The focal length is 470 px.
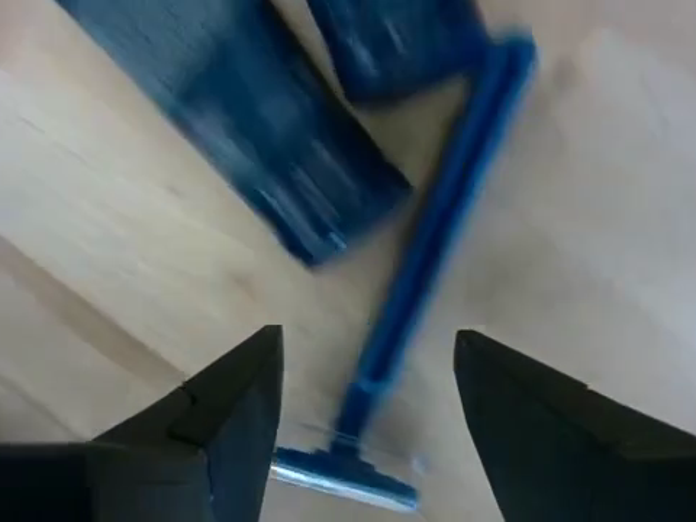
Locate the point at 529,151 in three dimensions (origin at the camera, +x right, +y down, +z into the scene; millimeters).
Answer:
(41, -25, 108)

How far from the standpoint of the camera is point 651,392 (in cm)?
11.4

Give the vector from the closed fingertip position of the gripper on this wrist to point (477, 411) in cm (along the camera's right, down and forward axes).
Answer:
(2.1, 1.0, -1.6)

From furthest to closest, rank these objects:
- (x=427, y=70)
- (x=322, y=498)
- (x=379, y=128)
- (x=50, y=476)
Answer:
(x=322, y=498), (x=379, y=128), (x=427, y=70), (x=50, y=476)

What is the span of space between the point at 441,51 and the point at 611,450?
0.068m

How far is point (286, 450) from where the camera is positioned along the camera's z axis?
12.1 centimetres

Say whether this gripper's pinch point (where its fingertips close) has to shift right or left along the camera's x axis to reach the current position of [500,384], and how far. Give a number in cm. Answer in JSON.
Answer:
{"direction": "right", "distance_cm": 2.2}

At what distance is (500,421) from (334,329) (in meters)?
0.053

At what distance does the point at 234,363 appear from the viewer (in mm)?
84

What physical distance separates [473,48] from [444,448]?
0.323 feet

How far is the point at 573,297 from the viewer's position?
0.113 m

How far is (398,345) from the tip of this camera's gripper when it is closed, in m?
0.010

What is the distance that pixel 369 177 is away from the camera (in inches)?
3.63

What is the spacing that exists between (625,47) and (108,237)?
0.449ft

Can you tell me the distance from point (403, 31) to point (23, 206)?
12.2 cm

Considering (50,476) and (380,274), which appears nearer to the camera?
(50,476)

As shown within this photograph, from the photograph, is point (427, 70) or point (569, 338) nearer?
point (427, 70)

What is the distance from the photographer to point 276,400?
0.095 meters

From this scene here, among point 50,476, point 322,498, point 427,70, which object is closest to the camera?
point 50,476

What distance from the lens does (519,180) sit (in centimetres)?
11.0

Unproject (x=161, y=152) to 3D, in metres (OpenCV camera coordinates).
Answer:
(-0.050, -0.029, 0.124)

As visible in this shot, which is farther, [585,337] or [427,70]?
[585,337]

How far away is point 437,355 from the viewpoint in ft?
0.400

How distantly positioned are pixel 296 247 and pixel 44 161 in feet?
0.289

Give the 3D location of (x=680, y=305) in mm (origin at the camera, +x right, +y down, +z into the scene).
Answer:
(76, 10, 109)

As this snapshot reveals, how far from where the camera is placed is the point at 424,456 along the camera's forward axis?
0.129 m

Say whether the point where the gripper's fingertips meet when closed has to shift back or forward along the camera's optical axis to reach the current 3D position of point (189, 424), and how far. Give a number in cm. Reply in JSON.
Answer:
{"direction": "back", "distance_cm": 4.8}
